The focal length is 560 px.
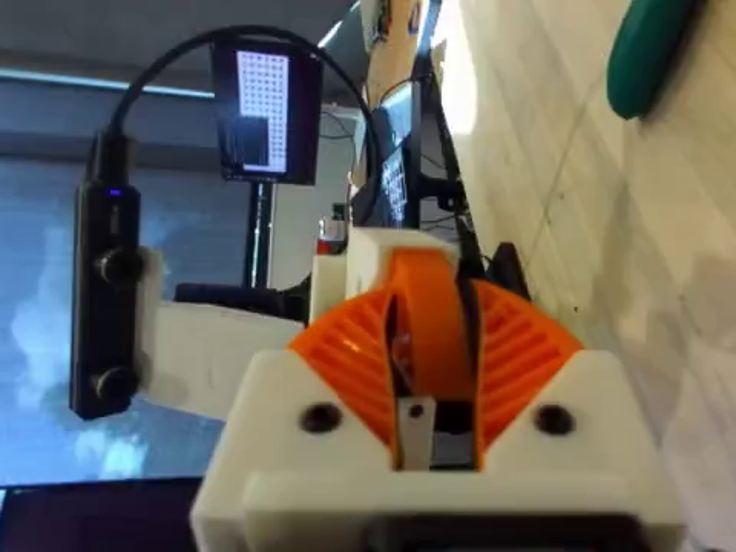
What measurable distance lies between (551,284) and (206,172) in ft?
8.903

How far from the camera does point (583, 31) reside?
1.311 ft

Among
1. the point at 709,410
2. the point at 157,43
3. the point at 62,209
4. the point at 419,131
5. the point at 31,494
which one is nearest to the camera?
the point at 709,410

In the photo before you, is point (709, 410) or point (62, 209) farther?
point (62, 209)

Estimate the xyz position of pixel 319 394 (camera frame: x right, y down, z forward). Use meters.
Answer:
(-0.010, 0.026, 0.124)

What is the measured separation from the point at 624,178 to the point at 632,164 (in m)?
0.010

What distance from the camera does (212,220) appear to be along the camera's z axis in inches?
112.98

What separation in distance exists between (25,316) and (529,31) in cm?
250.3

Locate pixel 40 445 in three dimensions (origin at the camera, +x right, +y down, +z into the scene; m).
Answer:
(-1.218, 0.636, 2.242)

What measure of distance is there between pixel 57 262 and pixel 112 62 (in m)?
1.071

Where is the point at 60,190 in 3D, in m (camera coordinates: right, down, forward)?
(-1.390, -0.389, 2.699)

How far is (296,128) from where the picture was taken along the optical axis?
188.7cm

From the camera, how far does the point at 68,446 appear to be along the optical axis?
2.262m

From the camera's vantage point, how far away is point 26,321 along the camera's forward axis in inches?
95.48

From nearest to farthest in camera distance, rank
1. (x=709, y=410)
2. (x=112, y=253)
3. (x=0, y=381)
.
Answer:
(x=709, y=410)
(x=112, y=253)
(x=0, y=381)

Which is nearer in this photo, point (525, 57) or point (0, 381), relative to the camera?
point (525, 57)

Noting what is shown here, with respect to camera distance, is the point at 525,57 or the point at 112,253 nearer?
the point at 112,253

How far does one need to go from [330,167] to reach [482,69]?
6.707ft

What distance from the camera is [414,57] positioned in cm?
126.8

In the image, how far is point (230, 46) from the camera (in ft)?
5.555

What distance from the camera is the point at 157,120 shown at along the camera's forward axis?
9.620ft

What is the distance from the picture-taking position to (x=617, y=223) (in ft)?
1.145

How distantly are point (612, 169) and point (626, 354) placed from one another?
12.1cm
